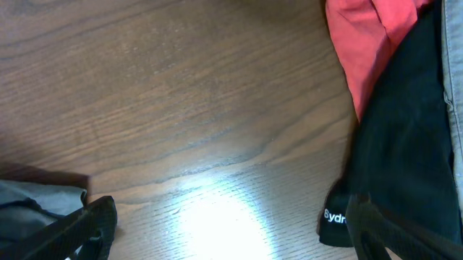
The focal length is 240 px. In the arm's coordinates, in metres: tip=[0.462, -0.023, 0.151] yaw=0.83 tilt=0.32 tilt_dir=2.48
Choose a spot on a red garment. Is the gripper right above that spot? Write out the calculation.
Red garment: pixel (370, 24)
Going straight down, the gripper lands at: (233, 145)
Error right in the picture ≈ 0.131 m
Error up in the picture ≈ 0.122 m
Picture right, in the arm's axes = (cos(yaw), sin(yaw)) = (cos(0.83), sin(0.83)) = (0.675, 0.738)
Picture up, in the arm's axes = (-sin(yaw), cos(yaw)) = (-0.738, 0.675)
Move = error right × picture right + error up × picture up = 0.131 × (0.675, 0.738) + 0.122 × (-0.738, 0.675) = (-0.002, 0.179) m
Goal = tip + move = (0.462, -0.023) + (-0.002, 0.179) = (0.460, 0.156) m
Distance to move = √((-0.002)² + 0.179²) = 0.179 m
Lined up (within 0.02 m)? 0.179 ≥ 0.02, so no
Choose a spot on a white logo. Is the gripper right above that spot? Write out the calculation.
White logo: pixel (338, 217)
Going straight down, the gripper lands at: (233, 145)
Error right in the picture ≈ 0.113 m
Error up in the picture ≈ -0.075 m
Picture right, in the arm's axes = (cos(yaw), sin(yaw)) = (cos(0.83), sin(0.83)) = (0.675, 0.738)
Picture up, in the arm's axes = (-sin(yaw), cos(yaw)) = (-0.738, 0.675)
Move = error right × picture right + error up × picture up = 0.113 × (0.675, 0.738) + (-0.075) × (-0.738, 0.675) = (0.132, 0.033) m
Goal = tip + move = (0.462, -0.023) + (0.132, 0.033) = (0.594, 0.010) m
Distance to move = √(0.132² + 0.033²) = 0.136 m
Lined up (within 0.02 m)? 0.136 ≥ 0.02, so no
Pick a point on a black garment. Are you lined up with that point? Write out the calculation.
Black garment: pixel (399, 163)
Going straight down, the gripper lands at: (233, 145)
Error right in the picture ≈ 0.166 m
Error up in the picture ≈ -0.013 m
Picture right, in the arm's axes = (cos(yaw), sin(yaw)) = (cos(0.83), sin(0.83)) = (0.675, 0.738)
Picture up, in the arm's axes = (-sin(yaw), cos(yaw)) = (-0.738, 0.675)
Move = error right × picture right + error up × picture up = 0.166 × (0.675, 0.738) + (-0.013) × (-0.738, 0.675) = (0.122, 0.114) m
Goal = tip + move = (0.462, -0.023) + (0.122, 0.114) = (0.584, 0.091) m
Distance to move = √(0.122² + 0.114²) = 0.167 m
Lined up (within 0.02 m)? 0.167 ≥ 0.02, so no
